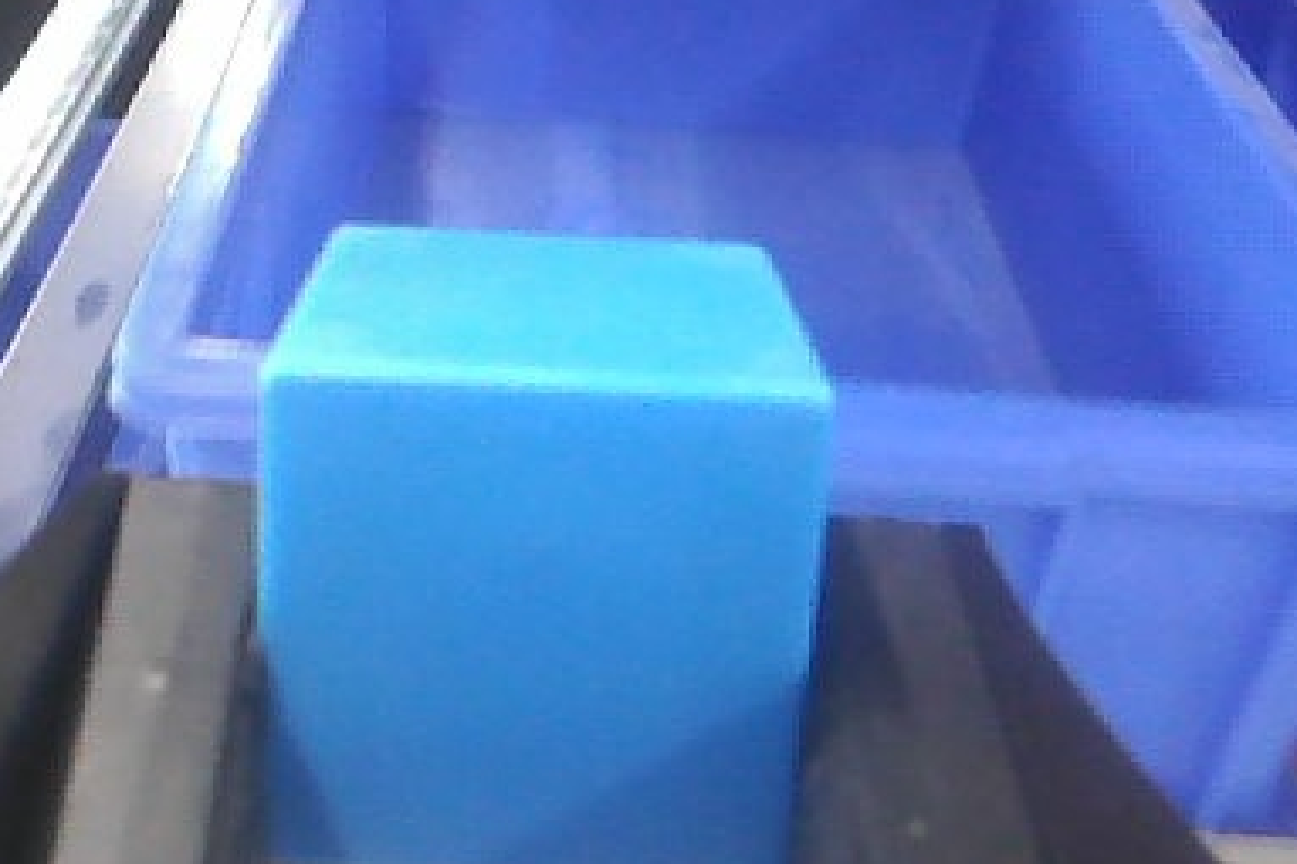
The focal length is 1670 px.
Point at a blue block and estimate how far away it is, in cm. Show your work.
Location: (540, 540)
Edge pixels: (260, 541), (818, 571)
Span in pixels = √((818 - 260)² + (571 - 541)²) = 559 px
Physical span ≈ 3.3 cm
Distance from the camera = focal length × physical span / span in pixels = 1670 × 3.3 / 559 = 9.9 cm
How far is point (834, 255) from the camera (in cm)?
78.7
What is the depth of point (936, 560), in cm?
10.8
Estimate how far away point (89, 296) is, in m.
0.628
